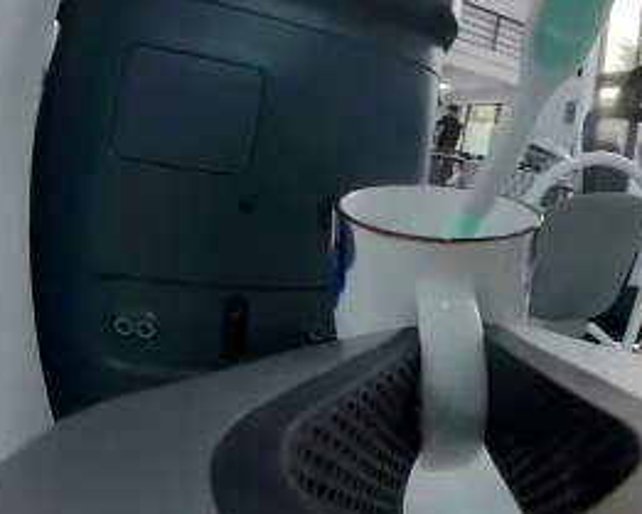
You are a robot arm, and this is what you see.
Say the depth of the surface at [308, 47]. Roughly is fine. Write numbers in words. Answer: thirty-nine centimetres
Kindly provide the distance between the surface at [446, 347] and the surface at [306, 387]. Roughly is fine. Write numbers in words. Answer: four centimetres
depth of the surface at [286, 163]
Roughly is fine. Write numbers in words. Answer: forty-three centimetres
